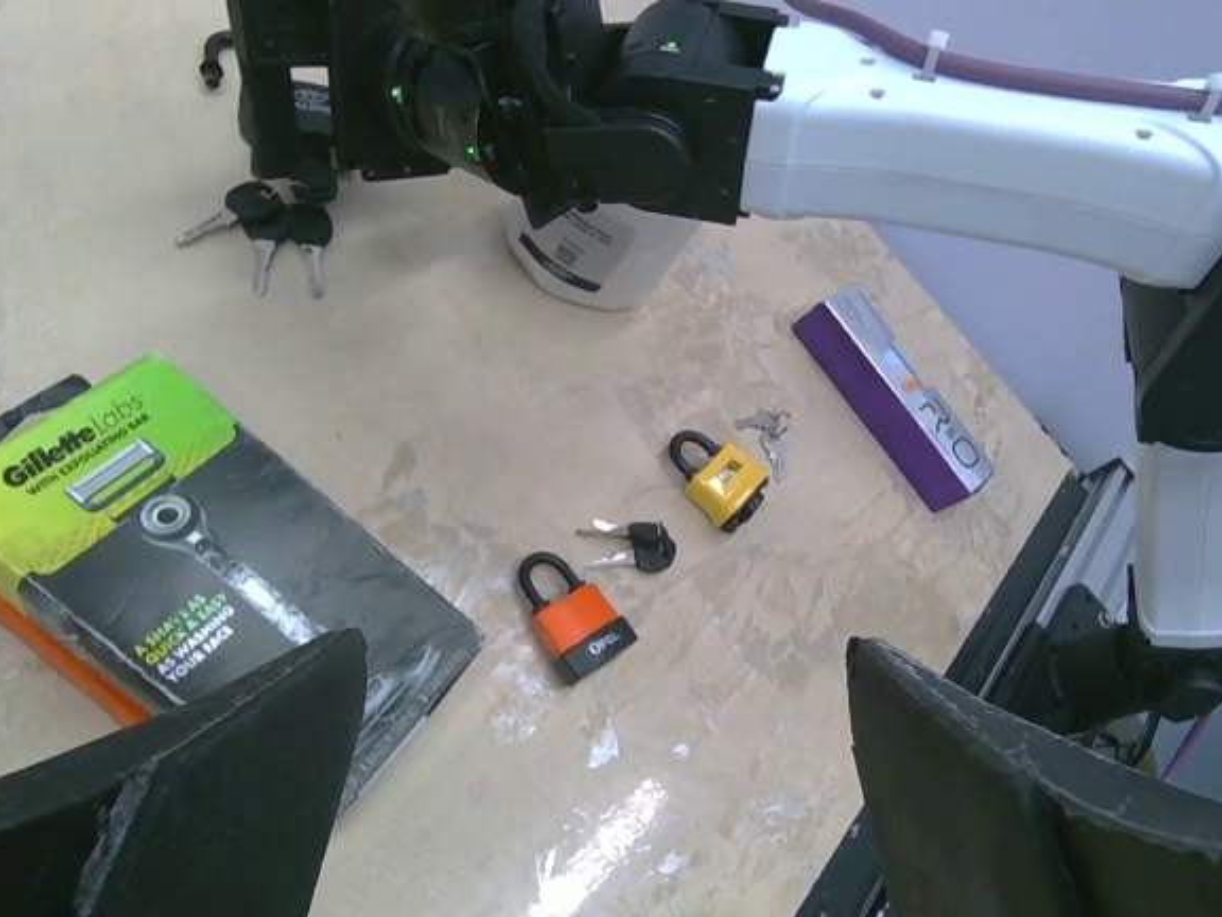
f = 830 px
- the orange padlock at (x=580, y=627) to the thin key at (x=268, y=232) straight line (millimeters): 286
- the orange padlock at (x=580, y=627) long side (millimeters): 74
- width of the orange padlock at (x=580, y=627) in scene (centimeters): 4
